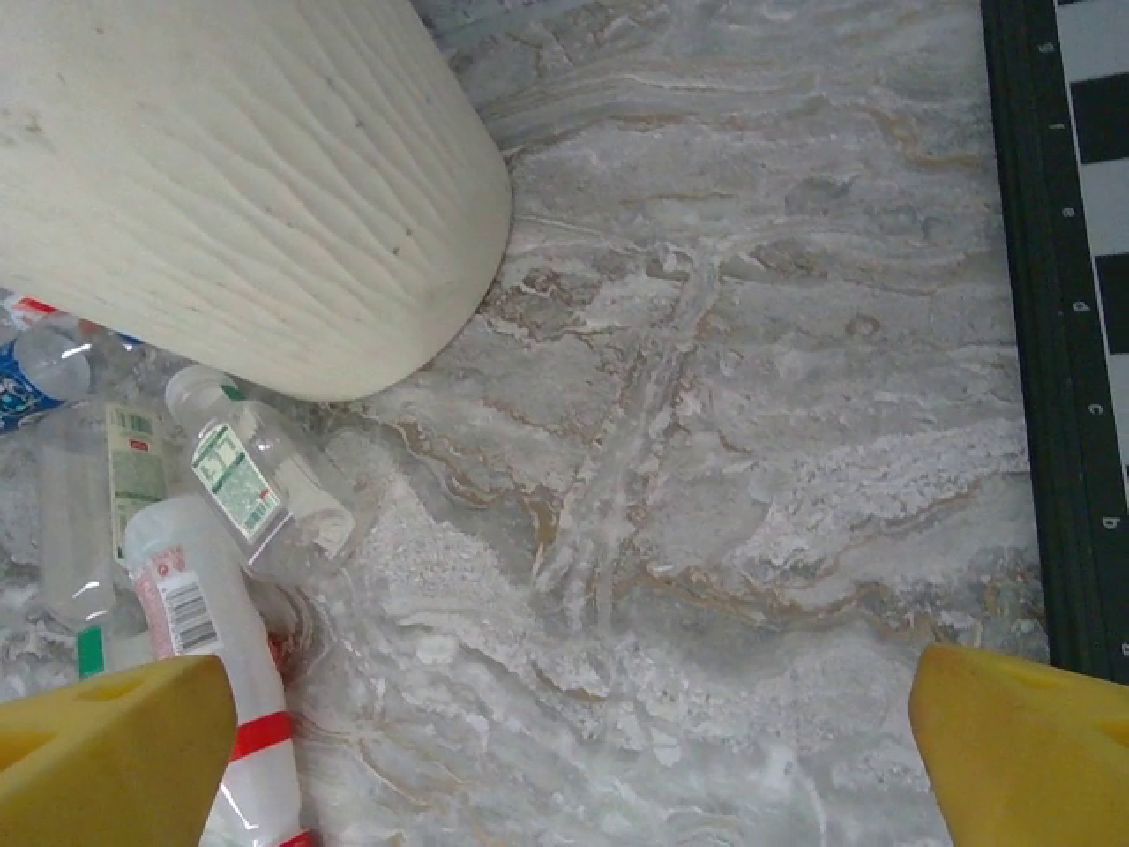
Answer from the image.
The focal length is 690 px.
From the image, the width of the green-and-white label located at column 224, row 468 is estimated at 2.9 centimeters.
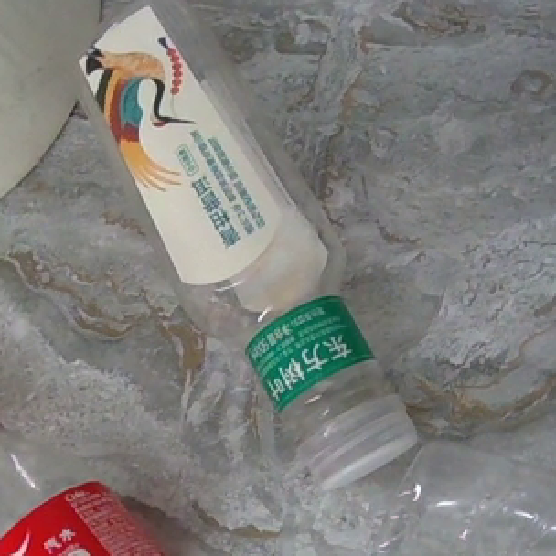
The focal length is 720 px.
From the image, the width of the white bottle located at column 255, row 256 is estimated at 6.3 centimeters.
